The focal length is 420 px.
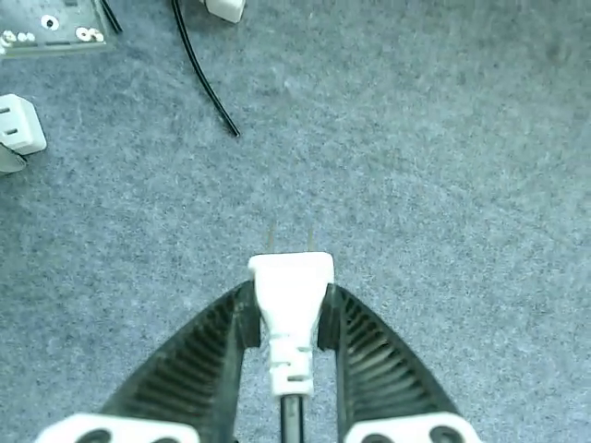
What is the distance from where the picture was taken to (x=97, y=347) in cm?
25.6

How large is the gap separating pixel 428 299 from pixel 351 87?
151mm

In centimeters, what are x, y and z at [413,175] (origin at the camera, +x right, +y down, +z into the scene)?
(7.1, -3.1, 27.7)

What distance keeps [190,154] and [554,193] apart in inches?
9.79

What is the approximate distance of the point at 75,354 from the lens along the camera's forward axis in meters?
0.254

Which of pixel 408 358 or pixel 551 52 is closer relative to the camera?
pixel 408 358

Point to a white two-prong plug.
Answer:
(291, 281)

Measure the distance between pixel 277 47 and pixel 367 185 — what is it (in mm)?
104

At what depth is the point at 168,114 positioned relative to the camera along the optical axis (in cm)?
25.2

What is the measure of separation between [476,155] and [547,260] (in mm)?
92

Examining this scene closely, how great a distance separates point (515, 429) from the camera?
11.87 inches

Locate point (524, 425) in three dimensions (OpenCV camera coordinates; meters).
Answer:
(0.158, 0.147, 0.302)

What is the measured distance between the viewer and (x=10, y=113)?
225 millimetres

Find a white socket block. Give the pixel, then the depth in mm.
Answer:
(18, 125), 226 mm

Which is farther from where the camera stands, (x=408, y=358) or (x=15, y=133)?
(x=15, y=133)

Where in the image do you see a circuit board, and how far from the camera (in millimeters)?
(55, 38), 241 millimeters

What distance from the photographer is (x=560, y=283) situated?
0.980 feet

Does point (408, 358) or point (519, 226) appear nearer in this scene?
point (408, 358)

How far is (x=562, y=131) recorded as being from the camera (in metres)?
0.291

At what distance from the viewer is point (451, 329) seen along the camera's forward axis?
289 millimetres
